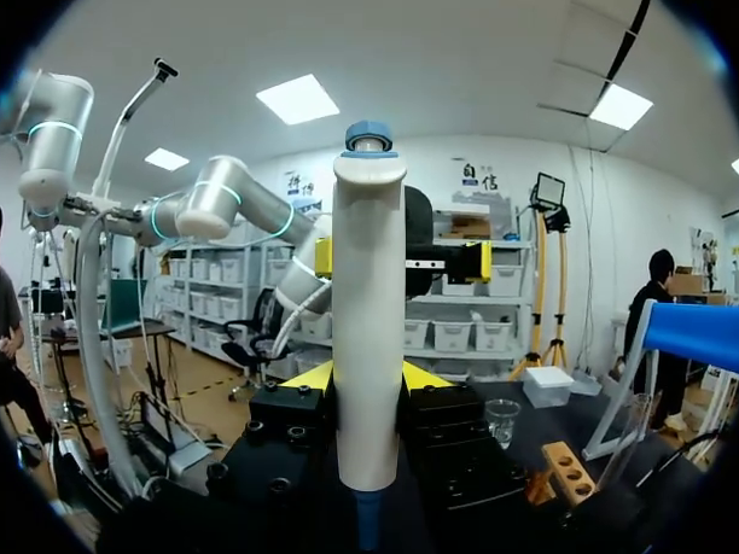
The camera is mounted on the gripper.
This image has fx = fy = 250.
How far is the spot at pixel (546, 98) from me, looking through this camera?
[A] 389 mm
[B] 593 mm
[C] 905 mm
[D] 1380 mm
D
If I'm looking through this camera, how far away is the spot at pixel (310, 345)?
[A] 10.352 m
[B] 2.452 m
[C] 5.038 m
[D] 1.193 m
B
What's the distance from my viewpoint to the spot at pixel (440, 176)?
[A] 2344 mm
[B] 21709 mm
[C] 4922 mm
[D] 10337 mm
A
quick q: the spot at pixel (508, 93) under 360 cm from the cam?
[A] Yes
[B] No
A
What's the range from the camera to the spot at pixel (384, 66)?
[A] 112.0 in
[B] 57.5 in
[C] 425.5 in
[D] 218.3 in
B
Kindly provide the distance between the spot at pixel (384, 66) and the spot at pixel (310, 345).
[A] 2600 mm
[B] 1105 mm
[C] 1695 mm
A
